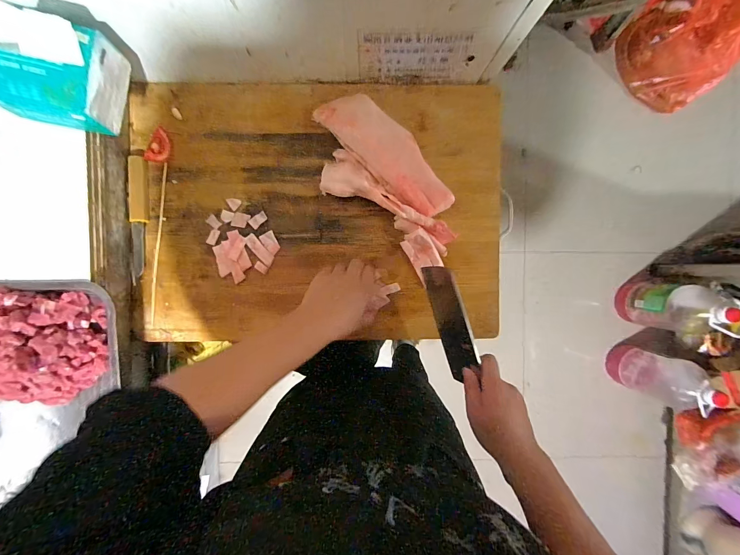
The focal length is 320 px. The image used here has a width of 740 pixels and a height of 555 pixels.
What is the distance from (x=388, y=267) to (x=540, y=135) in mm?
1321

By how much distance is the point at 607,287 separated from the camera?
122.0 centimetres

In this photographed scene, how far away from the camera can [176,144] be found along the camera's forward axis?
1.588 ft

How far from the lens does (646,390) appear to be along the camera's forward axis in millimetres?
1105

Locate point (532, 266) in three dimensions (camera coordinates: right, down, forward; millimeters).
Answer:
(619, -44, 1240)

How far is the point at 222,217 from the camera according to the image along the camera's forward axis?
48.9 centimetres

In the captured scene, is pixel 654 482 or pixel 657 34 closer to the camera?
pixel 657 34

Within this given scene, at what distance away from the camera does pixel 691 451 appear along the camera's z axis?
40.38 inches

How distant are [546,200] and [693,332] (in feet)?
2.087

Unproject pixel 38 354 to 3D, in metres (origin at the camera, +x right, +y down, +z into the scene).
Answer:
(-0.390, 0.091, 0.382)

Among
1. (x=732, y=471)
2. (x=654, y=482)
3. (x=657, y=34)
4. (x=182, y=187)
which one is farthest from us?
(x=654, y=482)

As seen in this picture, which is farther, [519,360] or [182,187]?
[519,360]

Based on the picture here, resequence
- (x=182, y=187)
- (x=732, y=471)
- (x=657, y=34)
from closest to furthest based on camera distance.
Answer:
1. (x=182, y=187)
2. (x=732, y=471)
3. (x=657, y=34)

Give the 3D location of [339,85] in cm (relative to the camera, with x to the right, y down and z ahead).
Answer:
(-4.6, -29.1, 49.3)

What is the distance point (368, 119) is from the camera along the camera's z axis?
1.486 feet

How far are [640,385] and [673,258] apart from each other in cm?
49.1

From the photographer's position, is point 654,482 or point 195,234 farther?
point 654,482

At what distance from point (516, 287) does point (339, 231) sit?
3.054 ft

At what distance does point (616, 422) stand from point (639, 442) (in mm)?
107

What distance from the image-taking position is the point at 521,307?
118.6cm

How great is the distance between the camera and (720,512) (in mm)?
1035

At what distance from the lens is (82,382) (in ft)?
1.376

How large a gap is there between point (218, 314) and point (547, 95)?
1.508 m
